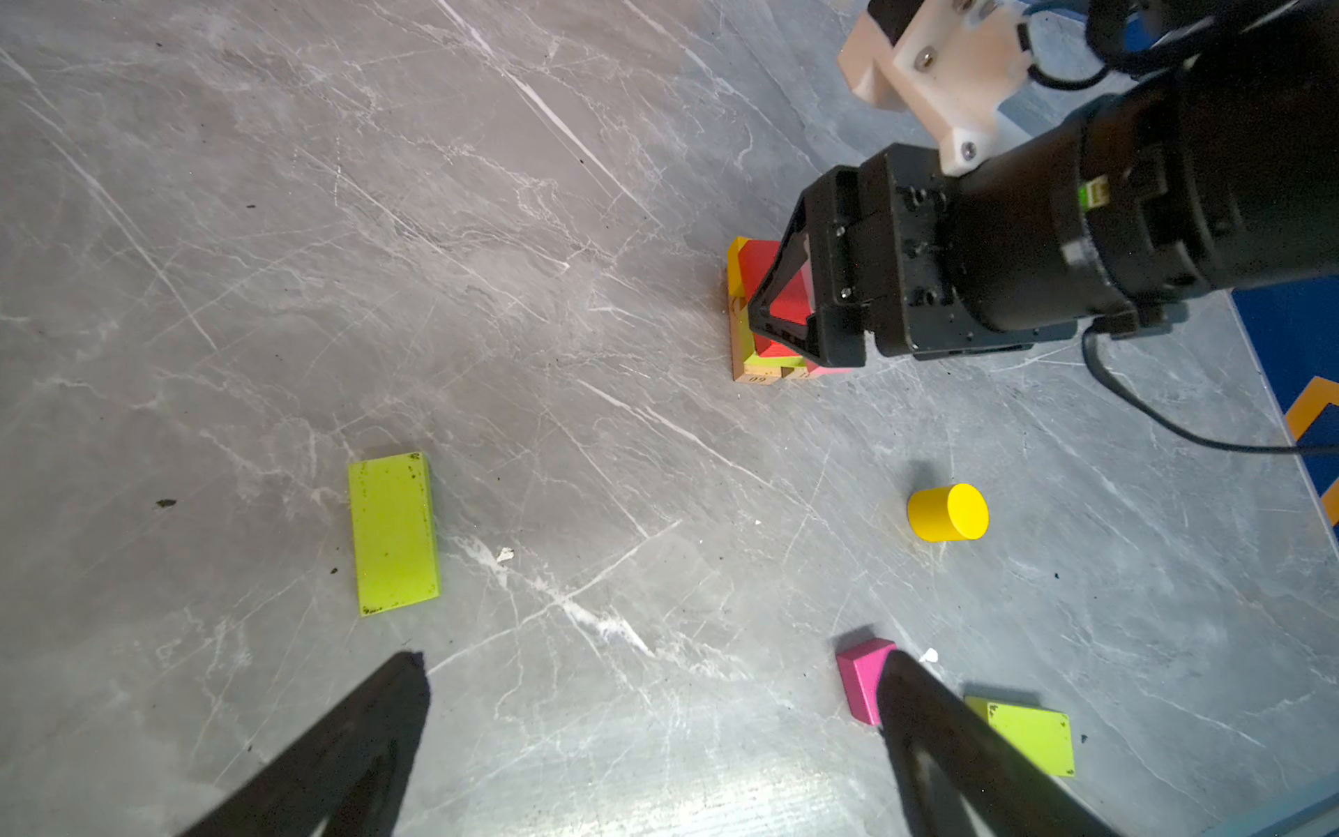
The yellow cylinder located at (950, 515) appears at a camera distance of 26.8 cm.
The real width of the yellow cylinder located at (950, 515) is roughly 3.0 cm.
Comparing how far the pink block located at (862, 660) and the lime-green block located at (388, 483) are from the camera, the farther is the pink block.
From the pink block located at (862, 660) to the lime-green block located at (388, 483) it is 24.8 cm.
